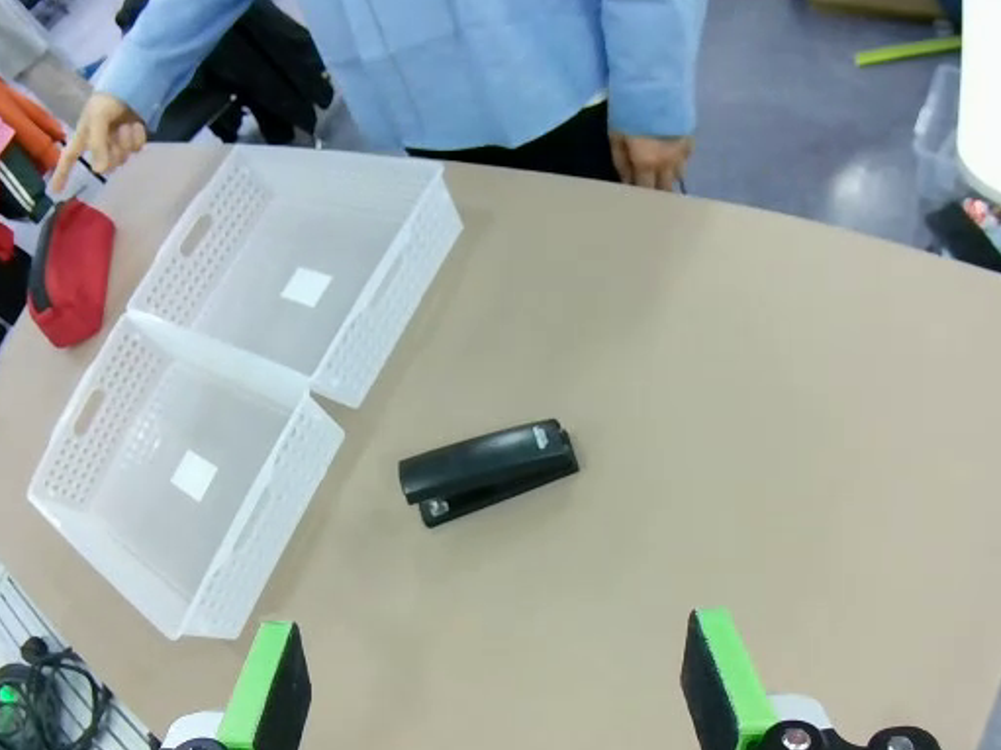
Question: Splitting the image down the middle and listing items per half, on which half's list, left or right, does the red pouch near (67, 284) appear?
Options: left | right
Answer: left

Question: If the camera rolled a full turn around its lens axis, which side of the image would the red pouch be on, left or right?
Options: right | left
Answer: left

